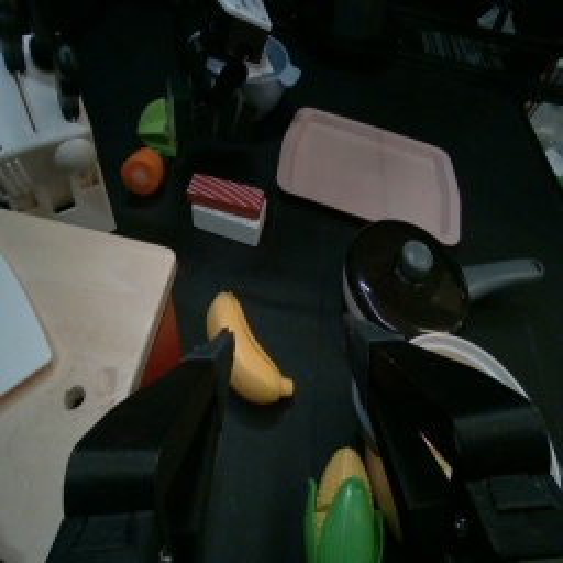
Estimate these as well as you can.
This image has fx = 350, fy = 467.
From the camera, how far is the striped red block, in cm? Somewhere near 36.7 cm.
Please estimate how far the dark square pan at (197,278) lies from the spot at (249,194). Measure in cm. The camera can't see the dark square pan from here.
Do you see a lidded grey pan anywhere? yes
